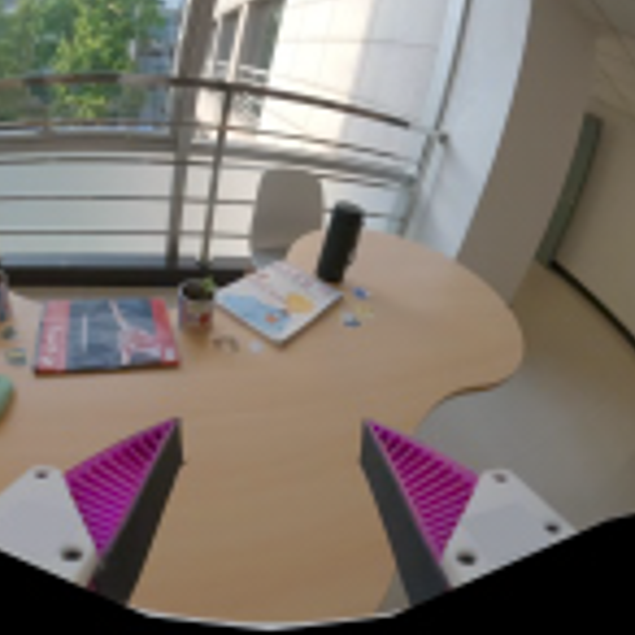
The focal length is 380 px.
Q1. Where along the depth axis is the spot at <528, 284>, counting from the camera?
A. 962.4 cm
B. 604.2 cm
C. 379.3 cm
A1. C

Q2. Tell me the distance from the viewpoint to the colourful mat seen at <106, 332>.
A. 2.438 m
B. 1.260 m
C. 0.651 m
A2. C

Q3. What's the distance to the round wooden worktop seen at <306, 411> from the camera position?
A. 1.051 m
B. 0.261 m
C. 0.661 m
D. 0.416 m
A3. C

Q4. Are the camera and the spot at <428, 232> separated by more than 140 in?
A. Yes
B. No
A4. B

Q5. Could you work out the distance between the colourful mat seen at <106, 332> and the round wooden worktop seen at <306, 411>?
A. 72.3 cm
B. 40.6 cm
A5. B

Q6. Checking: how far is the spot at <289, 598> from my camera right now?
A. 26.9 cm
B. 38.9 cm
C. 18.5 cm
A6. B

